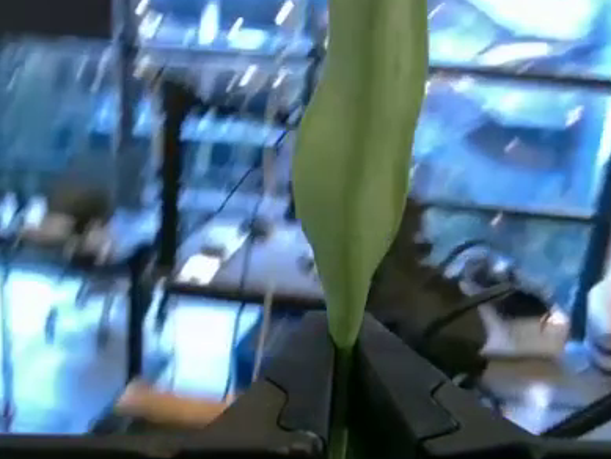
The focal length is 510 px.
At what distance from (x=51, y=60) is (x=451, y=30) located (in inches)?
95.29

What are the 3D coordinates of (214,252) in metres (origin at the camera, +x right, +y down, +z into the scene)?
(-0.217, 0.054, 1.202)

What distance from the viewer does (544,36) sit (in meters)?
3.130

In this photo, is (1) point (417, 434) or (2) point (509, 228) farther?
(2) point (509, 228)

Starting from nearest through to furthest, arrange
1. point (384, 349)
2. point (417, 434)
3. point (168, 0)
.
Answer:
point (417, 434), point (384, 349), point (168, 0)

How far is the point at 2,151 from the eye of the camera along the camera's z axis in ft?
10.189

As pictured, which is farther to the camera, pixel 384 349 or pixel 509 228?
pixel 509 228

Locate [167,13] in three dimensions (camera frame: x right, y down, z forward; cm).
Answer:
(-78.4, -122.1, 287.9)

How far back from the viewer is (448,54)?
10.457 feet

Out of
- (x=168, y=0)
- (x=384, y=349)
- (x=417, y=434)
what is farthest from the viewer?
(x=168, y=0)

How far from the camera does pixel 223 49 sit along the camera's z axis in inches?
113.76

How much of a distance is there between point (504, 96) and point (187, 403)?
10.095 ft

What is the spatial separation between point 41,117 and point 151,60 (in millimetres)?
786

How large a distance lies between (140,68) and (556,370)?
307.2 cm

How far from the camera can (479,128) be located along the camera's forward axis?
131.83 inches

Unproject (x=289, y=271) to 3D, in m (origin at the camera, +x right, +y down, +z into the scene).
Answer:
(-0.039, 0.101, 1.226)

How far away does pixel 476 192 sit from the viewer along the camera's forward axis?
3.438 m

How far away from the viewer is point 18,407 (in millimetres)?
2240

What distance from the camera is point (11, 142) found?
3099 millimetres

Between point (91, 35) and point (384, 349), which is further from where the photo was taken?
point (91, 35)

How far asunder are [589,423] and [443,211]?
293.3 centimetres

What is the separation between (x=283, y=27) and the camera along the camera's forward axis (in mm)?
2820

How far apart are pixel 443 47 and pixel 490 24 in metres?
0.303
